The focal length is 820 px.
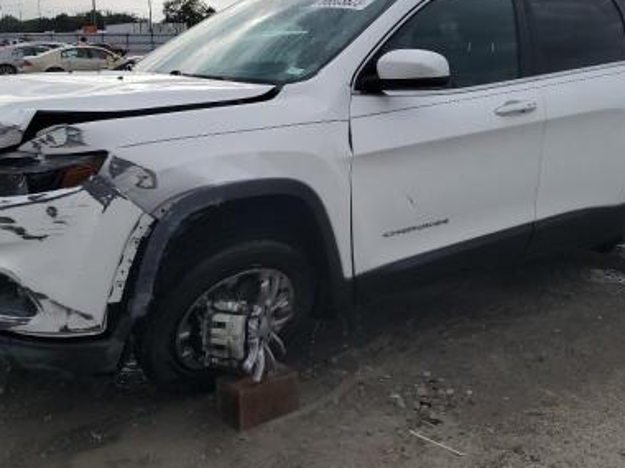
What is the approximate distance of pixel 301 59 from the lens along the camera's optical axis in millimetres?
3523

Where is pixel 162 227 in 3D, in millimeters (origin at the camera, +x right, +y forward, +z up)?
(-515, 2808, 23)

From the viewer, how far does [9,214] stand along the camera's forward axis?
8.78ft

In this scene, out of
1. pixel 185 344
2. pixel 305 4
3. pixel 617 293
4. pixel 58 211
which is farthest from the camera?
pixel 617 293

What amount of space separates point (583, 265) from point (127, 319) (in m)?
3.68

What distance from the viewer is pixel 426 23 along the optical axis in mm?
3721

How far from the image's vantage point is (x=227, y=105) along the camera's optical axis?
3.06 meters

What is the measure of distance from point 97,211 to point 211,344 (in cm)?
78

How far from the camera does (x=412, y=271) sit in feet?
12.0

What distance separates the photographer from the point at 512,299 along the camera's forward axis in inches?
191

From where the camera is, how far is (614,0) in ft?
15.6

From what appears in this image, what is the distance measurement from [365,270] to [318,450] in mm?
767

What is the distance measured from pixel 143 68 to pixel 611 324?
286cm

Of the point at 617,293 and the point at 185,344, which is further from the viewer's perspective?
the point at 617,293

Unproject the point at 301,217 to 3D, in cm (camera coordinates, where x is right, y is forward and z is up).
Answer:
(-4, 329, 7)

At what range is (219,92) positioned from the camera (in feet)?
10.2

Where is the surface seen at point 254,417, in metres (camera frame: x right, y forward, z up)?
(-0.23, 3.28, -0.72)

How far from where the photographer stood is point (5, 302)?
9.20 feet

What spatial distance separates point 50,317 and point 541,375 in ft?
7.40

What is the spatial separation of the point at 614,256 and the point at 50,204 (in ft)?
14.1

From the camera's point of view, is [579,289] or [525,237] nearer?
[525,237]

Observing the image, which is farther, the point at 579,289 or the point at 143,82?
the point at 579,289

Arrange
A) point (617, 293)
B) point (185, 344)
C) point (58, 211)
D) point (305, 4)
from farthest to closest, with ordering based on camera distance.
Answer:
point (617, 293) > point (305, 4) > point (185, 344) > point (58, 211)
